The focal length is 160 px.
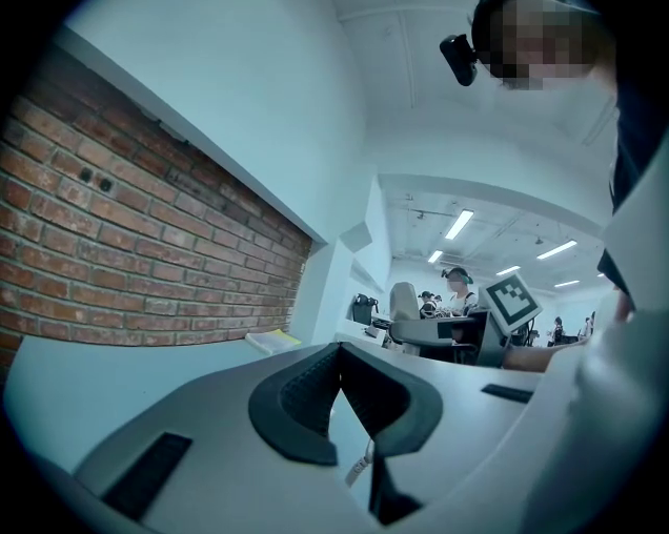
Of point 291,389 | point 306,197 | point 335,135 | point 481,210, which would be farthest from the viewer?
point 481,210

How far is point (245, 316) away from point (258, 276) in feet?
0.696

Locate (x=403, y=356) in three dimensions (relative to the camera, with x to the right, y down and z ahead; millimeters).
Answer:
(40, 53, 81)

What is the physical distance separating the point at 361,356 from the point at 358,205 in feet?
3.669

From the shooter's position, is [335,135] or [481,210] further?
[481,210]

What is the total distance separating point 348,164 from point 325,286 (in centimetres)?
98.1

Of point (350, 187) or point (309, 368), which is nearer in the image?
point (309, 368)

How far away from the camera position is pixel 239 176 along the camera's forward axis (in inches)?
19.28

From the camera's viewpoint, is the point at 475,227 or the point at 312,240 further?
the point at 475,227

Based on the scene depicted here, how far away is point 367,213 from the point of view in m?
1.079

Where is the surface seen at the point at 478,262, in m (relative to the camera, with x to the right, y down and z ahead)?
(5.041, -0.143, 4.470)

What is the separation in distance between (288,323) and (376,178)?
1.310 meters

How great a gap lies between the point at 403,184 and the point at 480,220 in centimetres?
289.6

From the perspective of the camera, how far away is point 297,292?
3.611ft

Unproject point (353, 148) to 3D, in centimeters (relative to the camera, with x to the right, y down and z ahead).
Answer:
(16.7, -103.0, 118.7)

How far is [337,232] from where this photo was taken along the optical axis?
42.96 inches

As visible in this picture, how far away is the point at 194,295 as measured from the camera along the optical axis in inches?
18.95

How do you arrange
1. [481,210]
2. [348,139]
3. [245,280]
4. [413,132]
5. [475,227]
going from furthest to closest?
[475,227], [481,210], [413,132], [348,139], [245,280]

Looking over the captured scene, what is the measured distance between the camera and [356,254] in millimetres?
1708

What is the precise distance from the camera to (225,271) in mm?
597

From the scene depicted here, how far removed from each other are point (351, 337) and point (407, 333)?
1.243 m

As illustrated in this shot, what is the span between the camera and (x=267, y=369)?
0.070 meters

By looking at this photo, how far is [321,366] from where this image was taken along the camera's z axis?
3.33 inches
